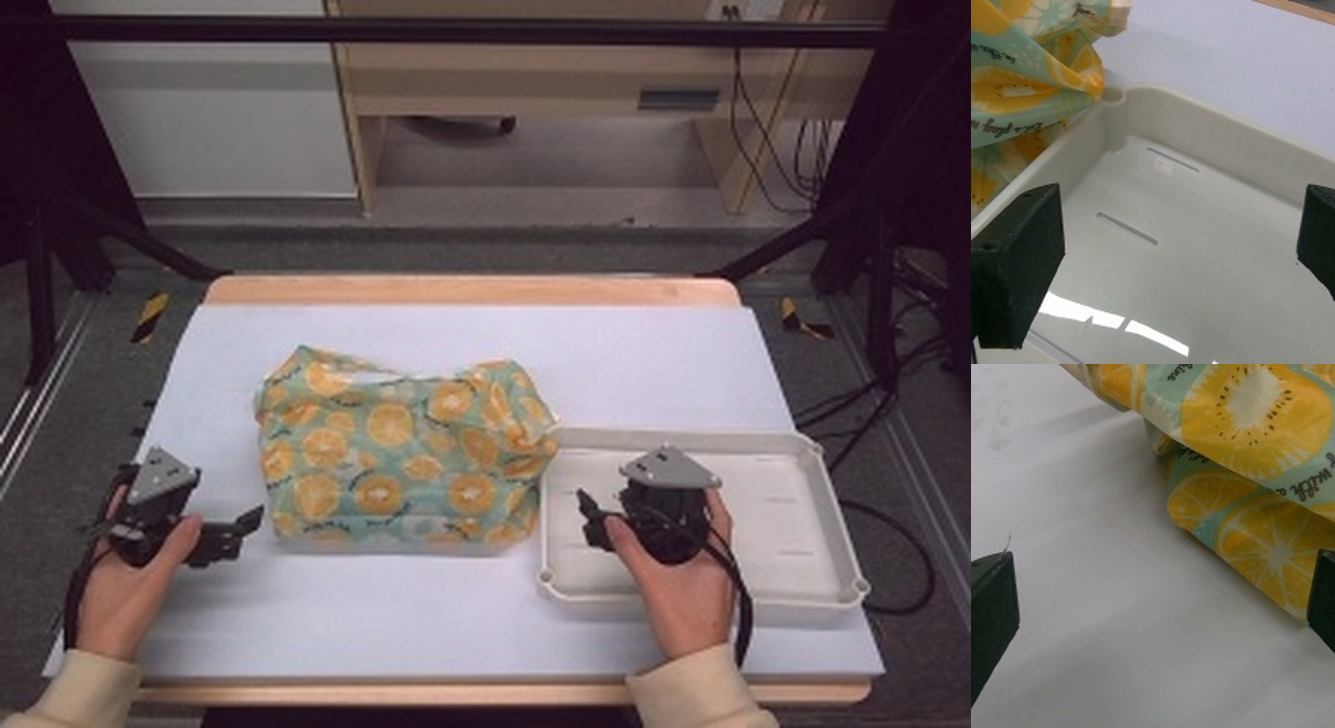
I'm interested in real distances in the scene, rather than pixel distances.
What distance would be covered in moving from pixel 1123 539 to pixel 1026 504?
56 millimetres

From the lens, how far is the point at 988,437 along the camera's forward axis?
7.79 inches

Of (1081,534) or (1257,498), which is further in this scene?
(1081,534)

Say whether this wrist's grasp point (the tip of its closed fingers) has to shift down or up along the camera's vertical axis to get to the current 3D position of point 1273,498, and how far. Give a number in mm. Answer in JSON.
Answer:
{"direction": "up", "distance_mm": 27}

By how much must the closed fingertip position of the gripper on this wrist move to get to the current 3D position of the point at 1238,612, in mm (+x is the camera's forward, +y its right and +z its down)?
(25, 35, 20)

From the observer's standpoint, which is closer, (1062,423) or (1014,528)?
(1014,528)

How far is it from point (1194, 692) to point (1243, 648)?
0.085 feet

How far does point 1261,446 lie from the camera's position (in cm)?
11.4

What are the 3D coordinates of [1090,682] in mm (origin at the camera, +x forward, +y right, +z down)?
(120, -24, 51)

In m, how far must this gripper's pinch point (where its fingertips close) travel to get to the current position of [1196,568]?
0.041

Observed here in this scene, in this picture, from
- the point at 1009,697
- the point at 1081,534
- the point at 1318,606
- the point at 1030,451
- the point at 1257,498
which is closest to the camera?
the point at 1318,606

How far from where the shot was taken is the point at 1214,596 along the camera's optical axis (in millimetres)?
143

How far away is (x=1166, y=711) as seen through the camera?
0.116 meters

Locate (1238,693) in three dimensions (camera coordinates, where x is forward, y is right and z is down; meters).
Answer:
(0.121, 0.031, 0.053)

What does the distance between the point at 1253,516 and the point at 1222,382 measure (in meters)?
0.052

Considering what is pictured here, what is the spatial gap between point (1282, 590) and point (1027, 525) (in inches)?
4.73

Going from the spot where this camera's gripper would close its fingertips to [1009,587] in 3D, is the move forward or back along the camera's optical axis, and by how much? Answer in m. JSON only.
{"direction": "back", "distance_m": 0.027}

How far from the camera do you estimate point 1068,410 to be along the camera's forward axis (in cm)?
21.6

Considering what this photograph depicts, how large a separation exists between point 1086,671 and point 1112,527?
2.72 inches

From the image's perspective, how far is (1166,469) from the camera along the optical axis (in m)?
0.186

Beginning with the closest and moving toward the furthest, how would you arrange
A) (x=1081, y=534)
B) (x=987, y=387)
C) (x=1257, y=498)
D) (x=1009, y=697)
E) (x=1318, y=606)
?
1. (x=1318, y=606)
2. (x=1009, y=697)
3. (x=1257, y=498)
4. (x=1081, y=534)
5. (x=987, y=387)

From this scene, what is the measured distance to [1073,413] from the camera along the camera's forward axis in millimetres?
214

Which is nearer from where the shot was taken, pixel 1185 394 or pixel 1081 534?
pixel 1185 394

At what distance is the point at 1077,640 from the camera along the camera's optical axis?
129 mm

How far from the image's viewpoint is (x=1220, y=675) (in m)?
0.124

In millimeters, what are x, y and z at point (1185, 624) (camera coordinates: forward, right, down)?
(135, 13, 32)

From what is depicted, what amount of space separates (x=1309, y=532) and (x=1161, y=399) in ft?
0.238
